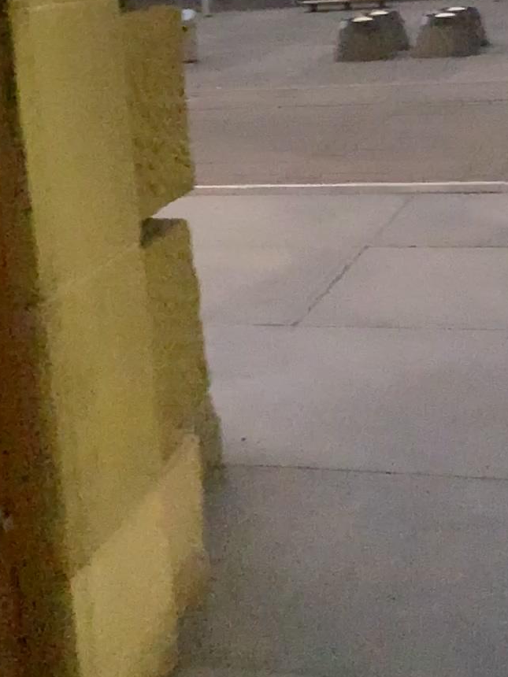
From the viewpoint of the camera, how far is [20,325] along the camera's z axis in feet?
6.87

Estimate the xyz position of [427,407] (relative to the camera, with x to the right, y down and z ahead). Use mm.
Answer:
(572, 224, 4184)

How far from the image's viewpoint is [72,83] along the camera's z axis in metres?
2.28

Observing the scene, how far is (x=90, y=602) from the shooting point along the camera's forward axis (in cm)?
243

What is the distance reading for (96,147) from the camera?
2398 mm

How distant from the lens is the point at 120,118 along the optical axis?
8.22 ft

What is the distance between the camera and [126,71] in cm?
252

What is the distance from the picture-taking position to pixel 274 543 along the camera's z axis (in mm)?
3387

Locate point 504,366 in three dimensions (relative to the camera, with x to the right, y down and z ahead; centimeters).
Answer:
(89, 10, 448)

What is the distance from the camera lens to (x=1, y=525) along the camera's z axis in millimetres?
2074

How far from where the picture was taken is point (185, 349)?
9.83ft
